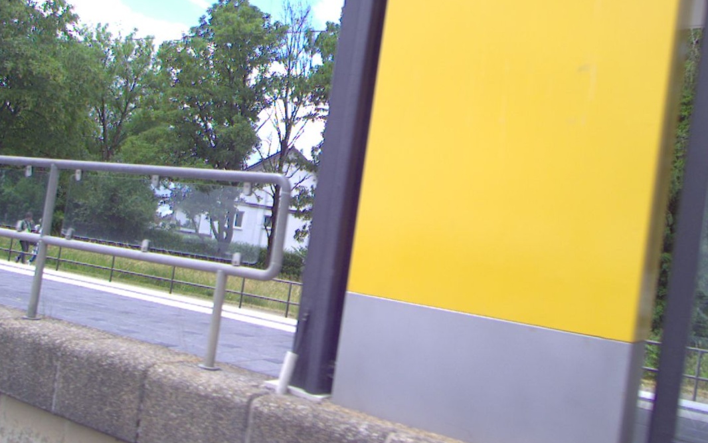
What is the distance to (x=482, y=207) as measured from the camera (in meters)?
2.45

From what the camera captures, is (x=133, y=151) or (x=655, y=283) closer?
(x=655, y=283)

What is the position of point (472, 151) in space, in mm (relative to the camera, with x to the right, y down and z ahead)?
(444, -248, 2483)

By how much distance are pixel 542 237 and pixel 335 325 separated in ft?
2.98

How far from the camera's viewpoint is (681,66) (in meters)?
2.17

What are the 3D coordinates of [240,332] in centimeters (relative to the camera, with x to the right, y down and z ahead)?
(-79, 74, 451)

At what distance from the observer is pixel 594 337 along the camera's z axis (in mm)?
2189

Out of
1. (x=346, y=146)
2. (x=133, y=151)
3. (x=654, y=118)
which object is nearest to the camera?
(x=654, y=118)

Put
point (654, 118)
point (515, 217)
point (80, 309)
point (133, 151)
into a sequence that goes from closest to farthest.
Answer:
point (654, 118), point (515, 217), point (80, 309), point (133, 151)

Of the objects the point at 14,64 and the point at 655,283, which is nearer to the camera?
the point at 655,283

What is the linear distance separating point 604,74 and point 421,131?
2.25ft

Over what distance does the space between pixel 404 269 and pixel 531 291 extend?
1.66 ft

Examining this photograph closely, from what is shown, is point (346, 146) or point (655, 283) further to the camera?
point (346, 146)

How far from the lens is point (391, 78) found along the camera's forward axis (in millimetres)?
2692

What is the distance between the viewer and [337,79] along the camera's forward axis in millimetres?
2862

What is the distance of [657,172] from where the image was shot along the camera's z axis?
2.17m

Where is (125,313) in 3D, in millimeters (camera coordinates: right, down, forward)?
(-1646, 642, 4676)

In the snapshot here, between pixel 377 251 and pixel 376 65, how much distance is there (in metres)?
0.81

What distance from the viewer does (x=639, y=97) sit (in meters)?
2.22

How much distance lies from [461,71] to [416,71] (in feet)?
0.63

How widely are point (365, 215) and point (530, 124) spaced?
2.39 feet

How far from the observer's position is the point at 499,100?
2.48 m

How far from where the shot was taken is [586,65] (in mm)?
2309
